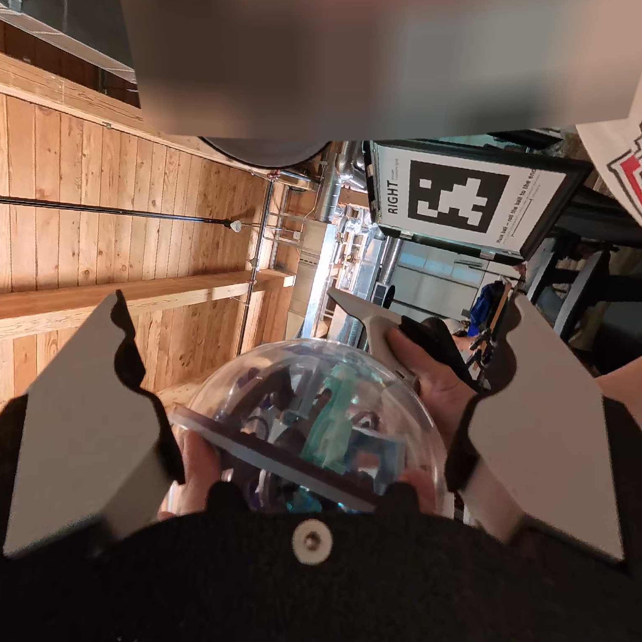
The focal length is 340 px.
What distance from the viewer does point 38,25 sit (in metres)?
1.200

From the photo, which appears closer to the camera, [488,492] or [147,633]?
[147,633]

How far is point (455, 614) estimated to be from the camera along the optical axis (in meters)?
0.045

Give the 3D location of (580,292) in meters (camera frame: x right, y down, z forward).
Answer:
(0.571, -0.064, 0.750)

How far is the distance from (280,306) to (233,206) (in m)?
1.753

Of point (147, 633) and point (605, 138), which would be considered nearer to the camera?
point (147, 633)

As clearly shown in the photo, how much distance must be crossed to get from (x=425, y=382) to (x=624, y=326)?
1111 mm

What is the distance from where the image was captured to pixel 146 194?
2.625 metres

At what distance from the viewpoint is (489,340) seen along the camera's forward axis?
7.182 ft

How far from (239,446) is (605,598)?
0.100 m

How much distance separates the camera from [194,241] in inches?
128.39

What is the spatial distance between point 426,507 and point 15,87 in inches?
89.59

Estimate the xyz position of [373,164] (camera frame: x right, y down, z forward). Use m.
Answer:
(0.093, -0.278, 0.589)

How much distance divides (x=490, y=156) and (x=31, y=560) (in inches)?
23.19

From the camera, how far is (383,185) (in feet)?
2.052

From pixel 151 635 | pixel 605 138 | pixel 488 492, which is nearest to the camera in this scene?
pixel 151 635

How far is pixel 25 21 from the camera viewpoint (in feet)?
3.882

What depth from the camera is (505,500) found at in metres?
0.062

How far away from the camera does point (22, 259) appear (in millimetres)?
2056

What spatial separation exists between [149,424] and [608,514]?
0.286 ft

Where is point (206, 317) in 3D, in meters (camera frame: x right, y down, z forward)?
(-1.319, -0.052, 3.831)

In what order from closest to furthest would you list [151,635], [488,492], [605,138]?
1. [151,635]
2. [488,492]
3. [605,138]

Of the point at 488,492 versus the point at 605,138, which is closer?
the point at 488,492
